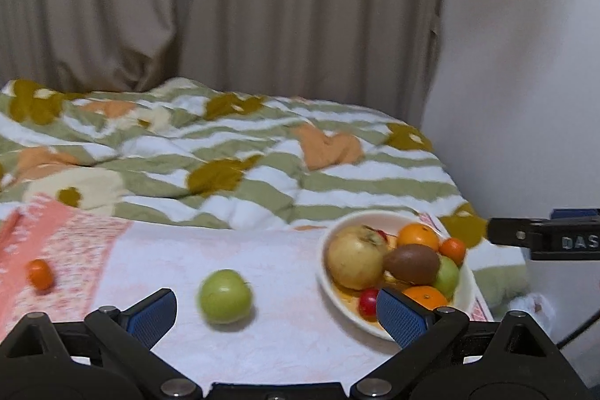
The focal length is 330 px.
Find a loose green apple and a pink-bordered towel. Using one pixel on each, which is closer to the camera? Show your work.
Loose green apple: at (226, 297), depth: about 30.7 cm
Pink-bordered towel: at (268, 258), depth: about 40.2 cm
Compare the depths: 30.7 < 40.2
Closer: loose green apple
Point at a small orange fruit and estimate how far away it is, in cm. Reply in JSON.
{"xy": [40, 274], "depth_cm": 31.0}
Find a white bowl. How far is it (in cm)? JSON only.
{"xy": [466, 293], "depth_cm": 34.5}
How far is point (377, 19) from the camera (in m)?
1.205
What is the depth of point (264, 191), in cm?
73.8
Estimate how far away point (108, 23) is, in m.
1.053
